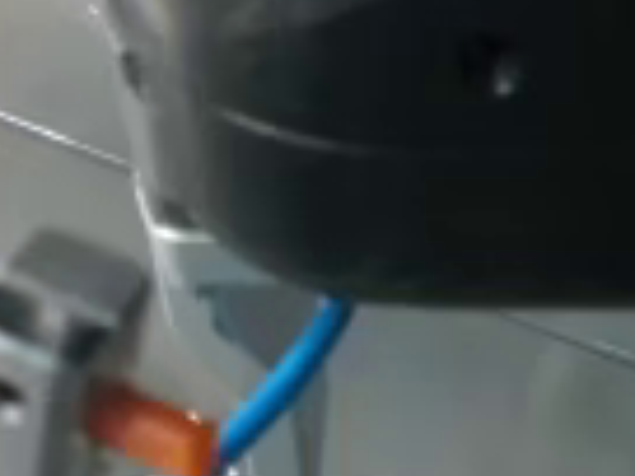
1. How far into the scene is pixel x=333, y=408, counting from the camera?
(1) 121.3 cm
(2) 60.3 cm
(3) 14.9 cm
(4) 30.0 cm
(4) 30.0 cm
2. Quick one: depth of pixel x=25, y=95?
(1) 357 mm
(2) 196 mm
(1) 357 mm
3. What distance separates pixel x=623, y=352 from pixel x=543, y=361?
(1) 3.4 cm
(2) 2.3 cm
(2) 2.3 cm
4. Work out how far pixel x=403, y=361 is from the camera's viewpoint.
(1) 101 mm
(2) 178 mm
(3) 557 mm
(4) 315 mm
(4) 315 mm
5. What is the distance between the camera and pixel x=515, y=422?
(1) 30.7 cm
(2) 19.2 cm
(1) 30.7 cm
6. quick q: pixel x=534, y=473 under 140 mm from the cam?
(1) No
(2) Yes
(1) No
